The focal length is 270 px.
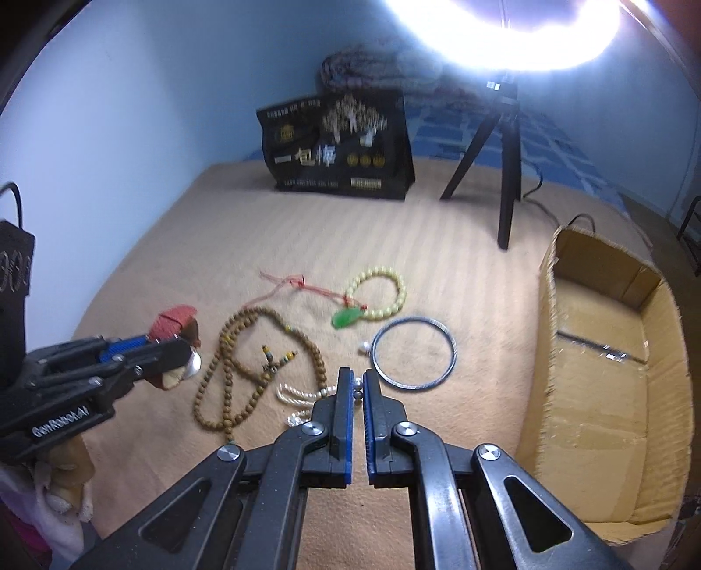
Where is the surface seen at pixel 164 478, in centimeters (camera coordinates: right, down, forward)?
(-17.8, 16.4, 16.7)

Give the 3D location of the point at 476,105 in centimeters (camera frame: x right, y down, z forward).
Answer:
(46.3, -74.4, 72.4)

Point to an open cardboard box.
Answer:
(614, 351)

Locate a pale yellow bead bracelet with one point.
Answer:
(381,294)

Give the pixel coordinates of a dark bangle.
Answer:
(414, 355)

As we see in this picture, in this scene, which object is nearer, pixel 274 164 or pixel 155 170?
pixel 274 164

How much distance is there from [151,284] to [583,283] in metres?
0.59

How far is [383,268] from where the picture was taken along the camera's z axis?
0.28 m

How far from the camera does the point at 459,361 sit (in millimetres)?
208

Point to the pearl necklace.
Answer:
[302, 395]

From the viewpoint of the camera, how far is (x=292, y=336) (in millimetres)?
247

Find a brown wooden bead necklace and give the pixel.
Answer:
(246,373)

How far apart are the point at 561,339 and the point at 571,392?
52mm

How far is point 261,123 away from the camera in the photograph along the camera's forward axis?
34.8 centimetres

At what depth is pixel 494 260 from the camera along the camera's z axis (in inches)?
10.72

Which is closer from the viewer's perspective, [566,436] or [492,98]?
[566,436]

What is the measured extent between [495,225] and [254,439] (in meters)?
0.36

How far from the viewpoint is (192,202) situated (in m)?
0.48

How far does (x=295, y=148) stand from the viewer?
371 mm

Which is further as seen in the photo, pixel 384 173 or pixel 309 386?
pixel 384 173

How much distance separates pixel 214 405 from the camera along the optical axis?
0.21 m

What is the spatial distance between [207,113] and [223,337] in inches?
24.98
